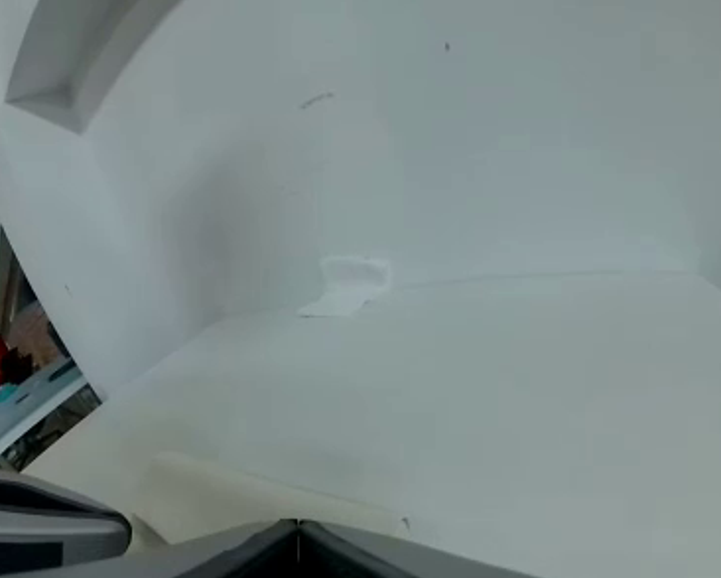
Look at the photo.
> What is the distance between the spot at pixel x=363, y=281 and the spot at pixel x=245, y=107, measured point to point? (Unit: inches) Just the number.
12.5
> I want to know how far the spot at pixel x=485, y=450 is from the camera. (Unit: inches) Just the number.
6.0
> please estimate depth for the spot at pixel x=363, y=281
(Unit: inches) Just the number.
18.1
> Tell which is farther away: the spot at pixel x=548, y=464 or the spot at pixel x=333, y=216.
spot at pixel x=333, y=216
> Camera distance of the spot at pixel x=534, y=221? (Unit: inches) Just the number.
13.9
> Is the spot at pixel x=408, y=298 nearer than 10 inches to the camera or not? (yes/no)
no
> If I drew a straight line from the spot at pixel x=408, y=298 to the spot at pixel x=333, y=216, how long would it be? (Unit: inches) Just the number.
6.3
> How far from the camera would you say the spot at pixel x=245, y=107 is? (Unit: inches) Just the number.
16.4
